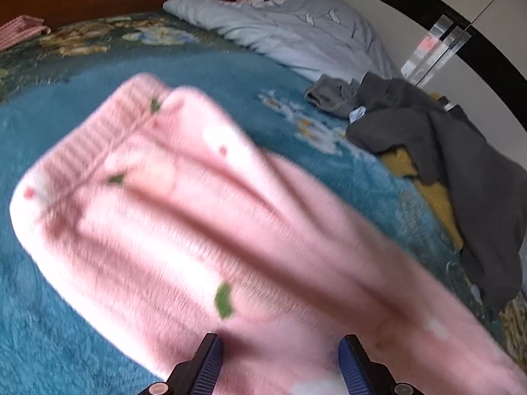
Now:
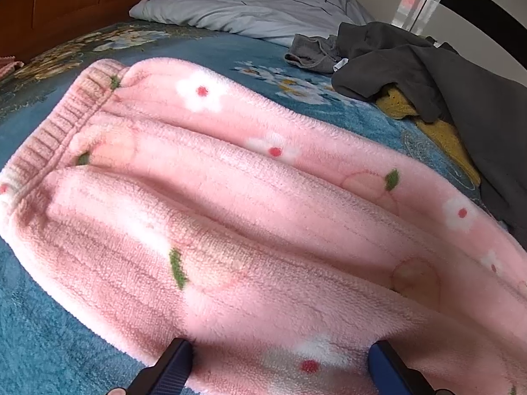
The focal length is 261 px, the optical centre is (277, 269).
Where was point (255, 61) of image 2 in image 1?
[278, 92]
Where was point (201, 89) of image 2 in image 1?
moved
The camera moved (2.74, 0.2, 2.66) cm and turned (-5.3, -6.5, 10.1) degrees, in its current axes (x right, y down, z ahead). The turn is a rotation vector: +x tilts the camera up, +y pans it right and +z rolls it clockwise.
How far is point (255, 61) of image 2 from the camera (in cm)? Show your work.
Same point in image 1: (278, 92)
Lens distortion: too large to triangulate
Estimated depth: about 33.4 cm
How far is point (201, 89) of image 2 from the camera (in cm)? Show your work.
Same point in image 1: it moved, so can't triangulate
Estimated depth: about 15.5 cm
